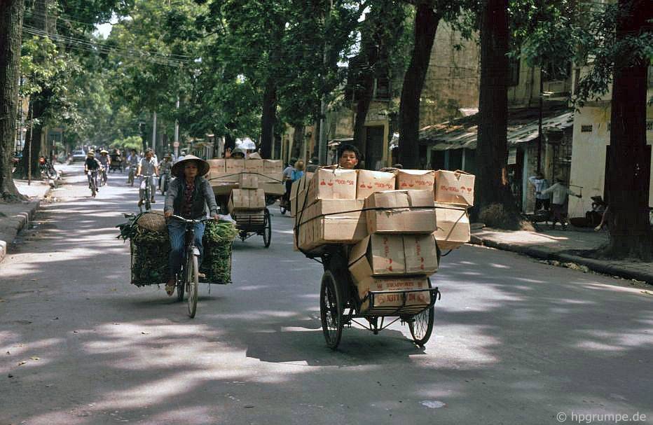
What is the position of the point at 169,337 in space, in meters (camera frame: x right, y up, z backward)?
(-1.41, -1.12, -7.48)

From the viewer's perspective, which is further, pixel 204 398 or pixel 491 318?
pixel 491 318

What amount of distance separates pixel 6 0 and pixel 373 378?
20.2 m

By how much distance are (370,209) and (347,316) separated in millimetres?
992

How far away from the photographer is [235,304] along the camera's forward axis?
370 inches

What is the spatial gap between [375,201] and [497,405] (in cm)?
194

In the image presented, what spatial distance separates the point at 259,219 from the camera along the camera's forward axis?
49.3 ft

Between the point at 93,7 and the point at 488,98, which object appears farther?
the point at 93,7

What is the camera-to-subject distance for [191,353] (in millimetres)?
6816

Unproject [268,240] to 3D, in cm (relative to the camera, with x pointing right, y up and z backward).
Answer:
(-106, -51, -1529)

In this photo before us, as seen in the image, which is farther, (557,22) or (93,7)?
(93,7)

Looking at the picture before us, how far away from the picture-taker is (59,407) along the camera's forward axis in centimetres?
518

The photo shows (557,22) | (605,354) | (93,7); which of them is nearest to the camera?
(605,354)

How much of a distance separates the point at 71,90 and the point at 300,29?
17.1 meters

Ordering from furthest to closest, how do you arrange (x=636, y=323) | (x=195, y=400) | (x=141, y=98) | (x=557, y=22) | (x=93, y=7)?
(x=141, y=98)
(x=93, y=7)
(x=557, y=22)
(x=636, y=323)
(x=195, y=400)

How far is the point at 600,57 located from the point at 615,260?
3.72m

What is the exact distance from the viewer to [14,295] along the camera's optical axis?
9.63 m

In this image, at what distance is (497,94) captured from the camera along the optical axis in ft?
68.6

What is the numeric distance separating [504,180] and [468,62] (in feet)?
74.7

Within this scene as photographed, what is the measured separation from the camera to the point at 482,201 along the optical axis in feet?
69.4

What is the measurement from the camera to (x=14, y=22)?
22938mm

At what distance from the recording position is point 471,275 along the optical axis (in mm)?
12430

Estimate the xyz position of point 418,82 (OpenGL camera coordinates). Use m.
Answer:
(2.71, 3.81, -24.55)
